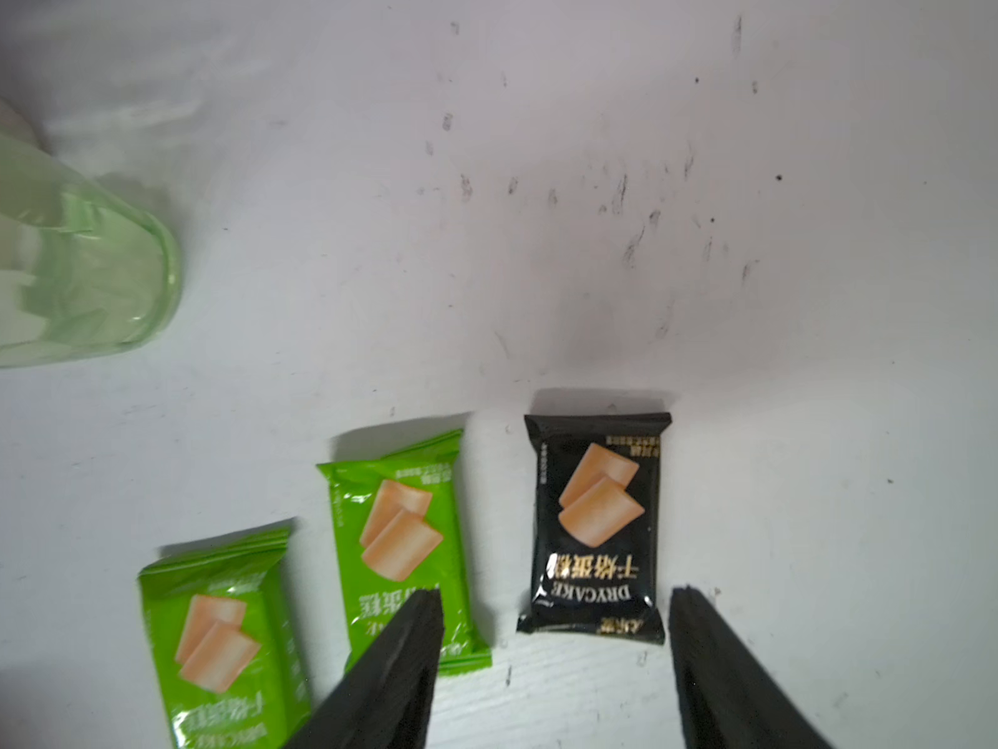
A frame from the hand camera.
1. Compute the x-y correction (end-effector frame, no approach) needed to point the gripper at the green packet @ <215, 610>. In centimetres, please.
11.7 left, 4.7 down
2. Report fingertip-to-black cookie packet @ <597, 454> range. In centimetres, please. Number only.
5.8
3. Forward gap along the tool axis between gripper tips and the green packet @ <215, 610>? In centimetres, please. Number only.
3.2
